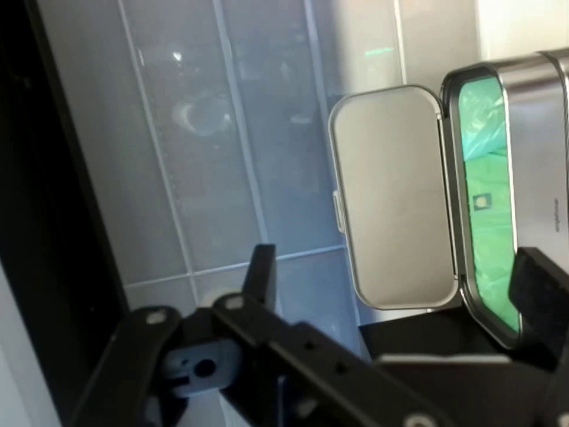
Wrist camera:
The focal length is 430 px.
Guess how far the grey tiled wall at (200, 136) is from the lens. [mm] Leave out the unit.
536
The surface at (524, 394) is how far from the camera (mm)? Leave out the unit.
83
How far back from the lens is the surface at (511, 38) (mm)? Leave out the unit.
518
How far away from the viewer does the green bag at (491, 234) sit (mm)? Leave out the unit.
352
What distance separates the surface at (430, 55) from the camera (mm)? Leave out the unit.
526
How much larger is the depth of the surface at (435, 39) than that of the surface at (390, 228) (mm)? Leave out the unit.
69
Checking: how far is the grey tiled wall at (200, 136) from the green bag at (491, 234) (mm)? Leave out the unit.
348
